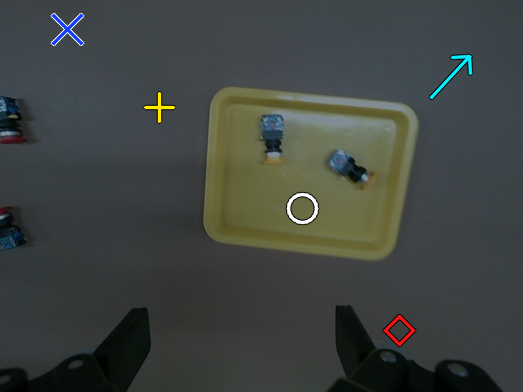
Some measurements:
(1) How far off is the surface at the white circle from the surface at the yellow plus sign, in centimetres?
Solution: About 30.5cm.
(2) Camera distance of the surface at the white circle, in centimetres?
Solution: About 56.1cm.
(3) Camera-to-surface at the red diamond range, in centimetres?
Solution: About 59.2cm.
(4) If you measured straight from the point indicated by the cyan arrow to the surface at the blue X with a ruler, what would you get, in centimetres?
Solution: About 65.8cm.
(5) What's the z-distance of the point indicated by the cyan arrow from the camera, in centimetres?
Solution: About 48.9cm.
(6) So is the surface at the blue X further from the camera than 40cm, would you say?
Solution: Yes.
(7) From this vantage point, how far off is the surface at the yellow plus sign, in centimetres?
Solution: About 54.4cm.
